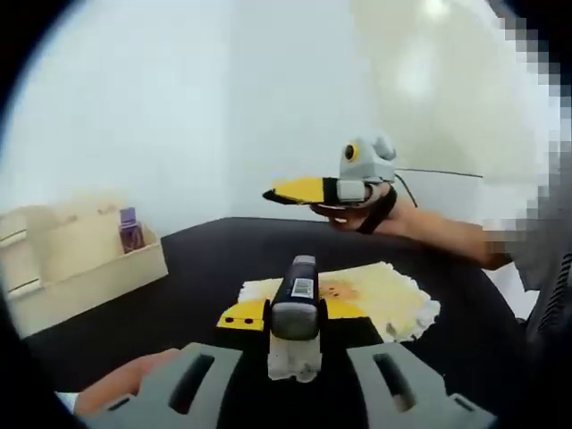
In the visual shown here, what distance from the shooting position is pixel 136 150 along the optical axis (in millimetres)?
334

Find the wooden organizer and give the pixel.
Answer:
(80, 259)

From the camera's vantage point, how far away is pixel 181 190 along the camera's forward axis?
1.612ft

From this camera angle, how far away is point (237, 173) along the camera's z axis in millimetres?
620

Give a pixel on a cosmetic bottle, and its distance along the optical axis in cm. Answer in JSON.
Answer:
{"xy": [294, 308], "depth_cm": 9.3}

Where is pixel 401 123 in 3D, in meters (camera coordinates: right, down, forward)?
(0.286, -0.236, 0.385)

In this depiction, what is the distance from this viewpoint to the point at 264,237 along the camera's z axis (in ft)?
1.364

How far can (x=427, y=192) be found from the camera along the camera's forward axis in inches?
15.23

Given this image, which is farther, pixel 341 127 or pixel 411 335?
pixel 341 127

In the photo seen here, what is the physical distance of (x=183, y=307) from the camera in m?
0.168

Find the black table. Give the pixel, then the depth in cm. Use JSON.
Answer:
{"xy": [214, 259], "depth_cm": 29.9}

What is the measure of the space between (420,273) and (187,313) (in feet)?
0.967

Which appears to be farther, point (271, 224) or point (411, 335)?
point (271, 224)

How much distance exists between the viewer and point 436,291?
6.37 inches

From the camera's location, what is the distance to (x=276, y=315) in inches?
3.64

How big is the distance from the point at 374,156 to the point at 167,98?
0.555m

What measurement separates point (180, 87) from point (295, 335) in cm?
65.6

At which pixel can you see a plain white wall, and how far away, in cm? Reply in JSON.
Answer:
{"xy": [178, 98], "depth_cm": 41.6}

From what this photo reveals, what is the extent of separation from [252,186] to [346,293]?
1.654 ft

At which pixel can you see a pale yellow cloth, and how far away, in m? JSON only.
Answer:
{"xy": [384, 295], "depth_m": 0.159}

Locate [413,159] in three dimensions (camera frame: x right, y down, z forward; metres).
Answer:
(0.313, -0.142, 0.395)

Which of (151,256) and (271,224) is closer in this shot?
(151,256)
